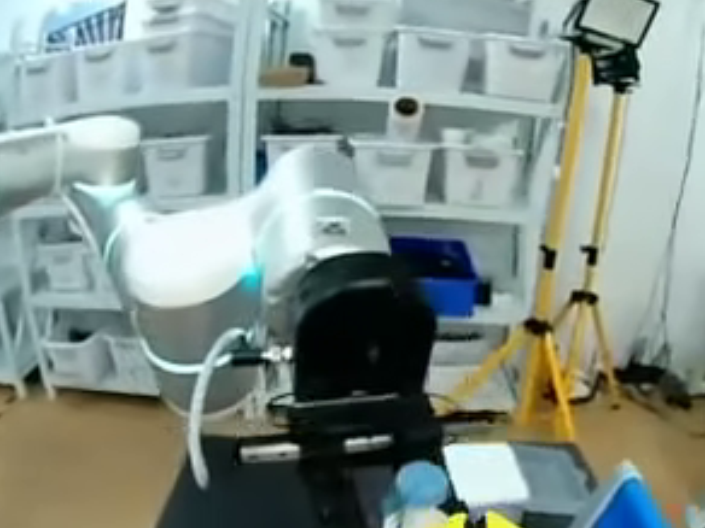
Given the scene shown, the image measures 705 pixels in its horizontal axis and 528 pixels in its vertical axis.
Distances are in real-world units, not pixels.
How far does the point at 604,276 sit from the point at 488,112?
104.8cm

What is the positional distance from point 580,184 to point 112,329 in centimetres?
233.5

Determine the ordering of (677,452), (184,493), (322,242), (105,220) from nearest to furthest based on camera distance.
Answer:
(322,242) → (105,220) → (184,493) → (677,452)

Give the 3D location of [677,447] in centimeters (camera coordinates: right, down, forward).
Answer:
(146.2, 82.6, 187.3)

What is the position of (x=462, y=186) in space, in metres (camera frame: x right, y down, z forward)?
(0.390, -0.286, 1.818)

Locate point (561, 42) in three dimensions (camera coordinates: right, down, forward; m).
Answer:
(0.691, -0.822, 1.598)

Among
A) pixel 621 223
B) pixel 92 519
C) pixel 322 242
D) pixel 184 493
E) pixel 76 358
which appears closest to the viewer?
pixel 322 242

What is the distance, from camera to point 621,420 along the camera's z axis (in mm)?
2111

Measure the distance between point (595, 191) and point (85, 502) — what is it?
2.60 metres

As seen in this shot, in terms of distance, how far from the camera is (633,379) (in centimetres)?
241.1

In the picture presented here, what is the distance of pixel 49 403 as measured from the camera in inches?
88.31

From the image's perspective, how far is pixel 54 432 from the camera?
201.9cm

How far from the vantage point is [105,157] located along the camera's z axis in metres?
0.62

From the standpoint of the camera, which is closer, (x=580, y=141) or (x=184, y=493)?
(x=184, y=493)

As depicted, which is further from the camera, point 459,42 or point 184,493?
point 459,42

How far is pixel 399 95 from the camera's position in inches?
67.56

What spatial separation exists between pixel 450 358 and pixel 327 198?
6.418 feet

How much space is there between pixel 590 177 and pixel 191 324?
7.412 ft

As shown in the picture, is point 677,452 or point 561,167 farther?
point 677,452

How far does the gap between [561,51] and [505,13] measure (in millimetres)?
601

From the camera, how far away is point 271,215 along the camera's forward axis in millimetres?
383

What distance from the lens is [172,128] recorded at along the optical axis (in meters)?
2.32

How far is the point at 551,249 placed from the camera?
1.75 m
